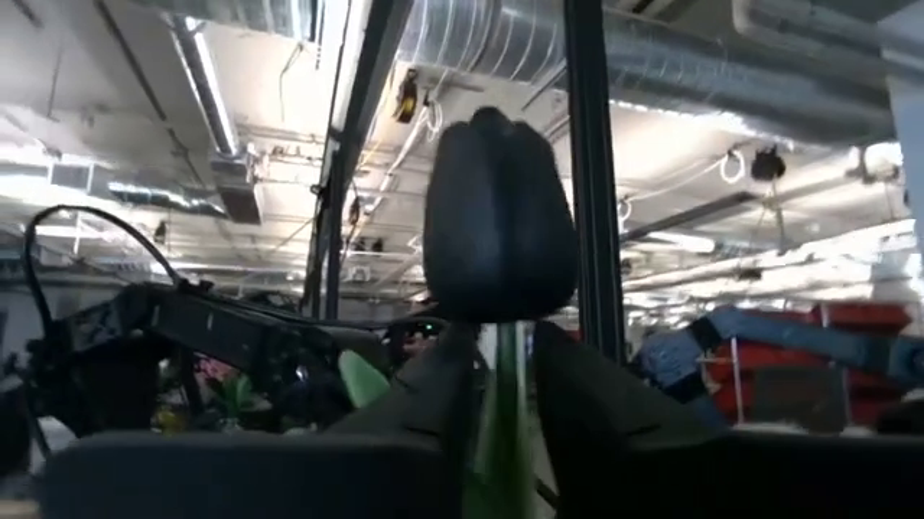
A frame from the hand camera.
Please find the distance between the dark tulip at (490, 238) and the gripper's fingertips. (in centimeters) 2.7 cm
